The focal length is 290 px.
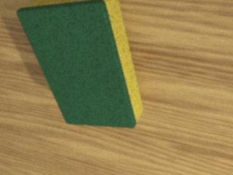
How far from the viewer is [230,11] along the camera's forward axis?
189 millimetres

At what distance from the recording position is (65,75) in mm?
235

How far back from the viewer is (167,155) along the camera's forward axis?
286 mm

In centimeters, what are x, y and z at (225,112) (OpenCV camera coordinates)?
(8.9, 2.0, 23.3)

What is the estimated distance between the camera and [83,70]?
0.226m

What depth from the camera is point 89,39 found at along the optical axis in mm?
208

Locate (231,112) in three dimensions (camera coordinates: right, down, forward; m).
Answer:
(0.093, 0.020, 0.231)

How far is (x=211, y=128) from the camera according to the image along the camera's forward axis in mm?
248

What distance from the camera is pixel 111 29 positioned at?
0.661 ft

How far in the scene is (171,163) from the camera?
292 mm

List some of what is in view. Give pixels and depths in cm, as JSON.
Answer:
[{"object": "sponge", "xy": [84, 57], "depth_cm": 21.8}]
